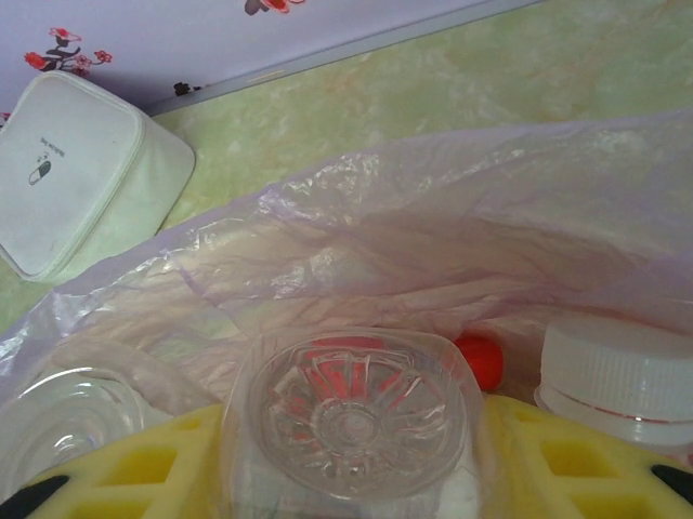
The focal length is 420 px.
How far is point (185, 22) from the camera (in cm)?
49.2
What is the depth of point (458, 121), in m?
0.421
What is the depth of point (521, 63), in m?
0.413
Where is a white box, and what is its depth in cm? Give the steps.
Position in the image: (94, 175)
Edges: (24, 278), (125, 102)
Size in pixels = √((125 - 24)² + (278 - 102)²) = 203 px
True size ≈ 22.7 cm
Depth = focal length × true size / size in pixels = 420 × 22.7 / 203 = 47.0 cm
